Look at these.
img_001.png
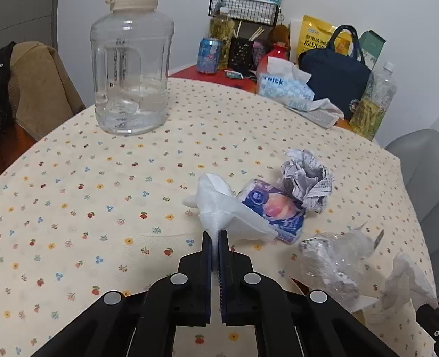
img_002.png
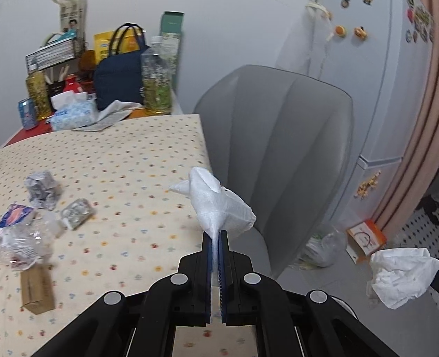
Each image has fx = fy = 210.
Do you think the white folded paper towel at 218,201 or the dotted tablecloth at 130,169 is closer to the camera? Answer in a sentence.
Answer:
The white folded paper towel at 218,201 and the dotted tablecloth at 130,169 differ in depth, and the closer of them is the white folded paper towel.
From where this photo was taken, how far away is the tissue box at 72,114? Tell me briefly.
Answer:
The depth of the tissue box at 72,114 is 47.4cm.
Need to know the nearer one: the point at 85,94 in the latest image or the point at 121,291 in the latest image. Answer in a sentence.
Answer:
Between the point at 85,94 in the latest image and the point at 121,291 in the latest image, the lens is nearest to the point at 121,291 in the latest image.
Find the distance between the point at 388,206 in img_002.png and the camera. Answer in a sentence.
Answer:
The z-distance from the camera to the point at 388,206 in img_002.png is 103.3cm.
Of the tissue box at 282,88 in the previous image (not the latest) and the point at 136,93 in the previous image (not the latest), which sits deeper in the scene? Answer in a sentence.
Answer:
From the camera's viewpoint, the farther of the tissue box at 282,88 in the previous image (not the latest) and the point at 136,93 in the previous image (not the latest) is the tissue box at 282,88 in the previous image (not the latest).
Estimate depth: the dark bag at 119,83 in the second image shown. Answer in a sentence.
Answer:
From the lens, the dark bag at 119,83 in the second image shown is about 56.7cm away.
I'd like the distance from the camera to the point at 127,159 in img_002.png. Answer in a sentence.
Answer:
The camera sees the point at 127,159 in img_002.png at a depth of 38.5cm.
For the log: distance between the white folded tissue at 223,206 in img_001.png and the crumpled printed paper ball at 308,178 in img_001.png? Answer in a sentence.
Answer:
The distance from the white folded tissue at 223,206 in img_001.png to the crumpled printed paper ball at 308,178 in img_001.png is 12.1cm.
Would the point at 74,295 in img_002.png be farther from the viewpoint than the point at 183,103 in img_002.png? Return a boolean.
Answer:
False
